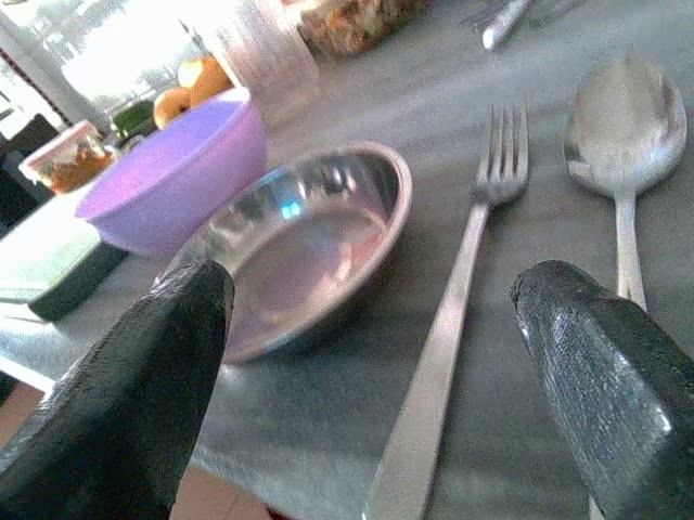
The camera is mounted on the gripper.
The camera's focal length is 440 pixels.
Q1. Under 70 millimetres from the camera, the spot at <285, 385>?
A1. No.

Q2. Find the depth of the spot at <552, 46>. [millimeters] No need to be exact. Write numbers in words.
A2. Two hundred fifty-eight millimetres.

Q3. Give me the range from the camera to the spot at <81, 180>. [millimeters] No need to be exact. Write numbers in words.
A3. Five hundred ninety-three millimetres.

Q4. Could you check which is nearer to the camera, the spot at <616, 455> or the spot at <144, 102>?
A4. The spot at <616, 455>.

